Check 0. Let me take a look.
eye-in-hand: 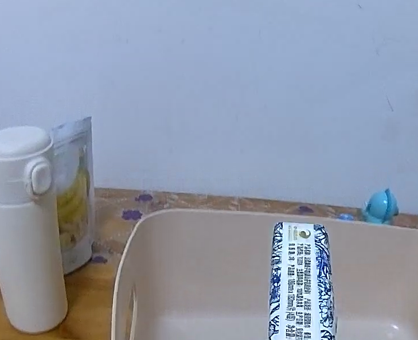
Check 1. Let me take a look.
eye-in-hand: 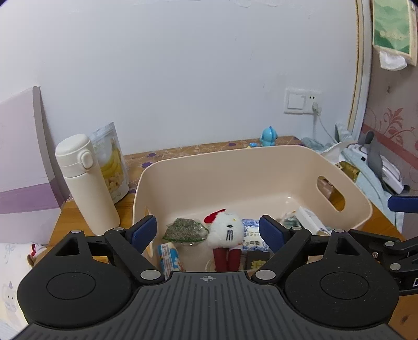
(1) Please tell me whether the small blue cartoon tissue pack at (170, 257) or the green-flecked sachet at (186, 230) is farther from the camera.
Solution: green-flecked sachet
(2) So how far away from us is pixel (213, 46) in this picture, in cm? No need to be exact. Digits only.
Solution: 46
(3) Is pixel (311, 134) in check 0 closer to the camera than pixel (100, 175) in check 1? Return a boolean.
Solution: false
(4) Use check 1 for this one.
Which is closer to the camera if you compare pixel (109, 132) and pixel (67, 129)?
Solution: pixel (109, 132)
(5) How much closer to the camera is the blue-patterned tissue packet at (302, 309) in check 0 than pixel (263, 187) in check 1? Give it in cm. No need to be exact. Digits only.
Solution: 24
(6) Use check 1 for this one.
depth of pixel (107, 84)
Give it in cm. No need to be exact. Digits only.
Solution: 45
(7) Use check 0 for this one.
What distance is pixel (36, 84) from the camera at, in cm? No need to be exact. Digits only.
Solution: 59
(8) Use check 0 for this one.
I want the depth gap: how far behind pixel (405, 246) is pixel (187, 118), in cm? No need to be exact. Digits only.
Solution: 25
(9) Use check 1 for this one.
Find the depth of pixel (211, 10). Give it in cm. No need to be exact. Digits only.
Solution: 40
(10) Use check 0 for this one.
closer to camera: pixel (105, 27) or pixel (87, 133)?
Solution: pixel (87, 133)
